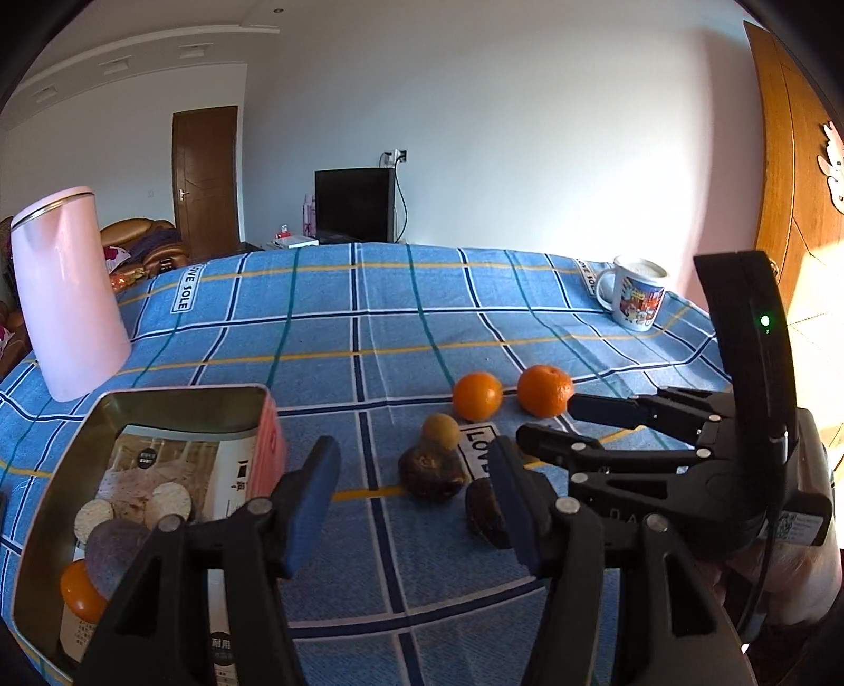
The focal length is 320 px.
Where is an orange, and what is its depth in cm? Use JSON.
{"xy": [476, 396], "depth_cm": 22.6}
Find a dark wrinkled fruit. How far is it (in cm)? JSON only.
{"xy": [485, 517], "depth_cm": 14.0}
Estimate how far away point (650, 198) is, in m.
0.809
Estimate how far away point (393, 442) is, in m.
0.213
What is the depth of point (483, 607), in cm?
11.8
